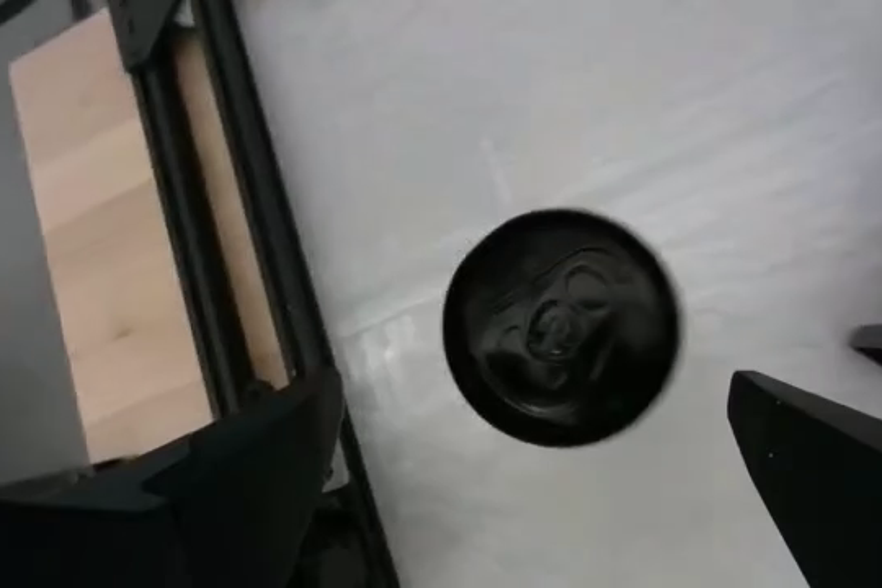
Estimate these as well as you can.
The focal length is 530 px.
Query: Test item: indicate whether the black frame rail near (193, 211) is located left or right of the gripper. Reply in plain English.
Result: Horizontally, the black frame rail near (193, 211) is offset from the gripper to the left.
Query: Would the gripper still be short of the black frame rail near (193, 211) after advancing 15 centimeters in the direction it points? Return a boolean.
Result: true
